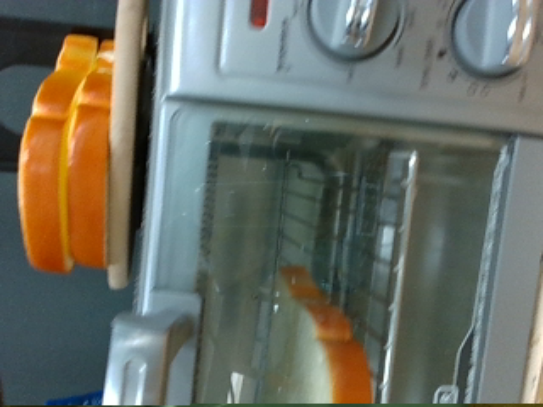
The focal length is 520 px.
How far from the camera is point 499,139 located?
234mm

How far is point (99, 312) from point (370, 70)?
1.694ft

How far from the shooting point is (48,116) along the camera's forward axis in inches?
10.74

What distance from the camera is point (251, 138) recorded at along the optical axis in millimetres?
229

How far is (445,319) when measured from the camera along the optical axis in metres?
0.25

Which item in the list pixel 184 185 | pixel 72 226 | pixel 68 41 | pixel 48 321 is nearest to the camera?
pixel 184 185

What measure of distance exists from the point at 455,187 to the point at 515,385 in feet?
0.33

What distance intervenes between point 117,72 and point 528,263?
0.708ft

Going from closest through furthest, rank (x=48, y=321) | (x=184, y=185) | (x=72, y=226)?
(x=184, y=185), (x=72, y=226), (x=48, y=321)

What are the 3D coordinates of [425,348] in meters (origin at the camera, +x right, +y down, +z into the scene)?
(0.069, 0.070, 0.249)

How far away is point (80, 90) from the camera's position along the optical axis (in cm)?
28.5

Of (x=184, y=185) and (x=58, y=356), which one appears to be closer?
(x=184, y=185)

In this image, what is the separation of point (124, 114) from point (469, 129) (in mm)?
165

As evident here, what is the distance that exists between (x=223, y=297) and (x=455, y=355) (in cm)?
11.5

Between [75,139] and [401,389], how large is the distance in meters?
0.20

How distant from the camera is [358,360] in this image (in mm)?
252

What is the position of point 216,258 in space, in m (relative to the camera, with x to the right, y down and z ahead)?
(-0.029, 0.026, 0.238)

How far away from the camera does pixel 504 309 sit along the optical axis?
246 millimetres

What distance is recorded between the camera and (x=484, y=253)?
244 mm

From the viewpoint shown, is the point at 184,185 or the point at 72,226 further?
the point at 72,226

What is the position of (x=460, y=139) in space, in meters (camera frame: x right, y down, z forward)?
(0.080, -0.028, 0.231)

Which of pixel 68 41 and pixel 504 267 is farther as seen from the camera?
pixel 68 41

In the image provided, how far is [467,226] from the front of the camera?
0.24m
